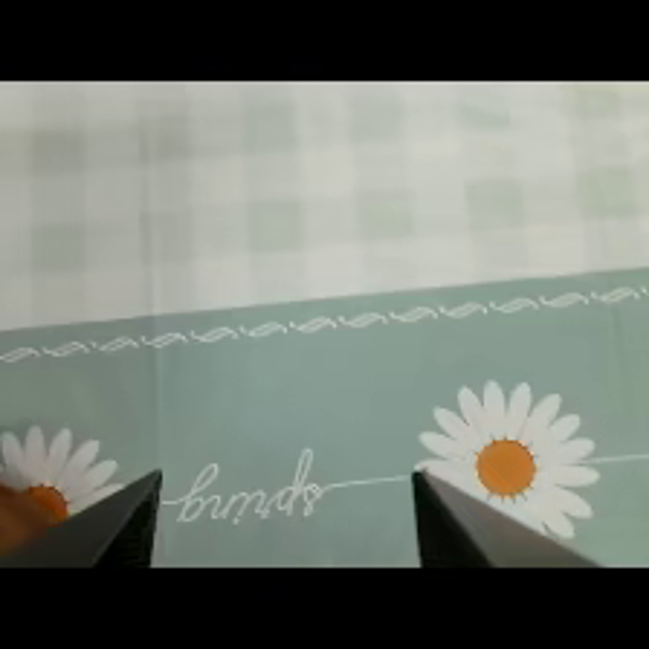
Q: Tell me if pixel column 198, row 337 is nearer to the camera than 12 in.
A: No.
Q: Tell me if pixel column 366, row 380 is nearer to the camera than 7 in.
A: No.
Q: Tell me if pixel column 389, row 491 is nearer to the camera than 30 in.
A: Yes.
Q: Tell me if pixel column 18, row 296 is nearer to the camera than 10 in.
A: No.
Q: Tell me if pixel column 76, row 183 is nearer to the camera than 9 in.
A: No.
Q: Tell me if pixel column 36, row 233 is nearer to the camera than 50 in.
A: Yes.
